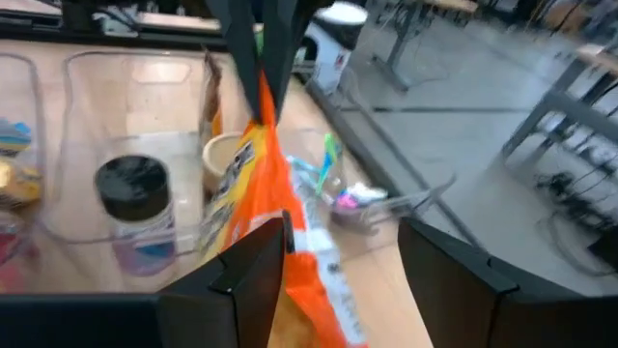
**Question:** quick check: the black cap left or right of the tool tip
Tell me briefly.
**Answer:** From what I can see, left.

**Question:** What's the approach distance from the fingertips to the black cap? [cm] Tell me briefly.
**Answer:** Estimated 9.6 cm.

